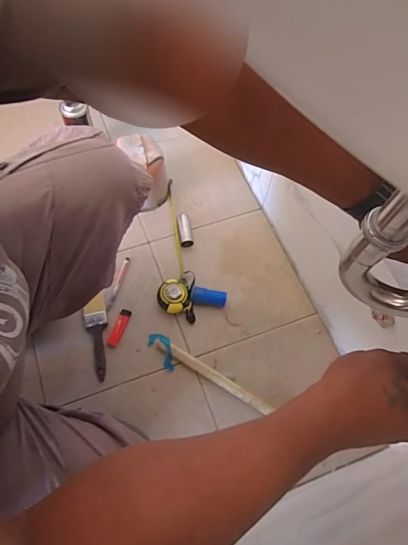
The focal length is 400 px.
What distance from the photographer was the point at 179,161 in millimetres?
1077

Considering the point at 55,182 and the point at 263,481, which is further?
the point at 55,182

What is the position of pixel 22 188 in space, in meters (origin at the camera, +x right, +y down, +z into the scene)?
(-0.233, -0.108, 0.508)

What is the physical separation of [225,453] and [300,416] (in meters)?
0.063

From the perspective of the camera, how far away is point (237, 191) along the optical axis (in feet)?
3.428

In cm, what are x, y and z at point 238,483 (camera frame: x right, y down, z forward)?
(2.4, 14.7, 27.6)

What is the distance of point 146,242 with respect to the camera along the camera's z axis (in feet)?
3.146

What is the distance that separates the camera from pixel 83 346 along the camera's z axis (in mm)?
846

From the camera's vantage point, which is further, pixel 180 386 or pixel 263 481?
pixel 180 386

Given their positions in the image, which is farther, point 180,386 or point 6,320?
point 180,386

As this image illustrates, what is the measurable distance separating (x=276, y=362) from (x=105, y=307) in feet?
1.293

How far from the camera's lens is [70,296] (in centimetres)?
57.9

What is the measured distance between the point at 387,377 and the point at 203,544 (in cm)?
18.1

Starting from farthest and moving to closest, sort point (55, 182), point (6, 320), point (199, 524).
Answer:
1. point (55, 182)
2. point (6, 320)
3. point (199, 524)

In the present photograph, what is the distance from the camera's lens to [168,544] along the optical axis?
0.858ft

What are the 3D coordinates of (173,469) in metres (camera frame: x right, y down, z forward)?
(-0.022, 0.144, 0.290)

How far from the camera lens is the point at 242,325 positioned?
2.861ft

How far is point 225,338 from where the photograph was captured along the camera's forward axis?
2.813 feet

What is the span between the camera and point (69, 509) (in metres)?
0.277

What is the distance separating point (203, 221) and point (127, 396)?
0.452m

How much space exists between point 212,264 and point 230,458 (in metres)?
0.663

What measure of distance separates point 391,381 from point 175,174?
0.860 m

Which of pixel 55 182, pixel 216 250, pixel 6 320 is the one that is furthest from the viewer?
pixel 216 250
